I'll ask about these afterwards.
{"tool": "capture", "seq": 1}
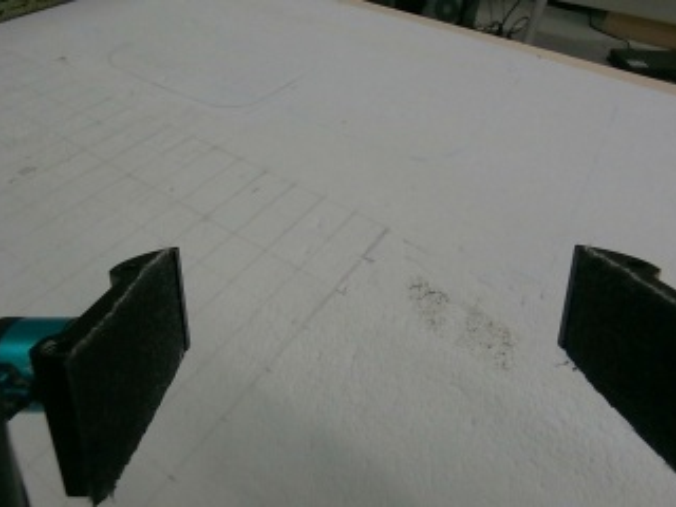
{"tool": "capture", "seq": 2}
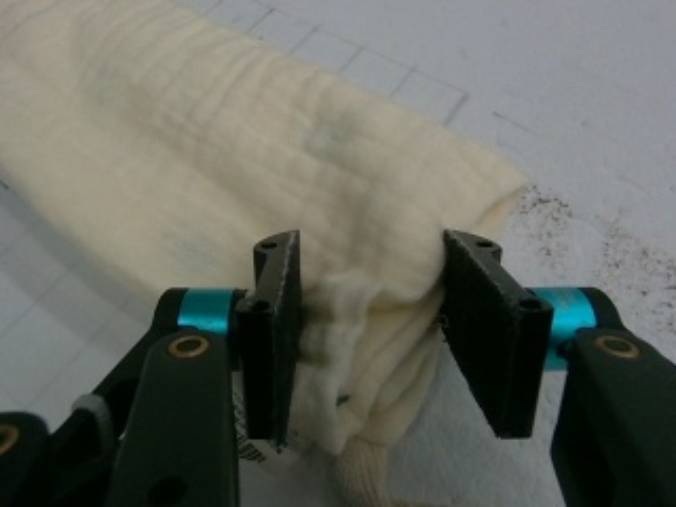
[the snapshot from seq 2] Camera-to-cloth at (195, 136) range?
Roughly 4.6 inches.
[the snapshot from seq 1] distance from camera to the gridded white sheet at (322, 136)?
Roughly 11.1 inches.
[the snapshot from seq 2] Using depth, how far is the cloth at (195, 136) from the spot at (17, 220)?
Roughly 2.2 inches.
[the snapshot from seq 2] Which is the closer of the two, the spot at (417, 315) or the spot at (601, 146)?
The spot at (417, 315).
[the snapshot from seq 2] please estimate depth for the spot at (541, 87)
Roughly 5.7 inches.
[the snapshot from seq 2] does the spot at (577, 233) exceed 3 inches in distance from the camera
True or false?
True.
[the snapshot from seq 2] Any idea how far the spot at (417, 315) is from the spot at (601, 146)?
Roughly 3.4 inches.
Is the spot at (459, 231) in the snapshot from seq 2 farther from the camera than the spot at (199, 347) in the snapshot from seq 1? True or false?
False.
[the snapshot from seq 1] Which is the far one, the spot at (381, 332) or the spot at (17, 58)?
The spot at (17, 58).
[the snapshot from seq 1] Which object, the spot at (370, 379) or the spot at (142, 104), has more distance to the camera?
The spot at (142, 104).
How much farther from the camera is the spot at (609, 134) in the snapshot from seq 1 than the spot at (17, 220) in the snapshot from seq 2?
7.1 inches.
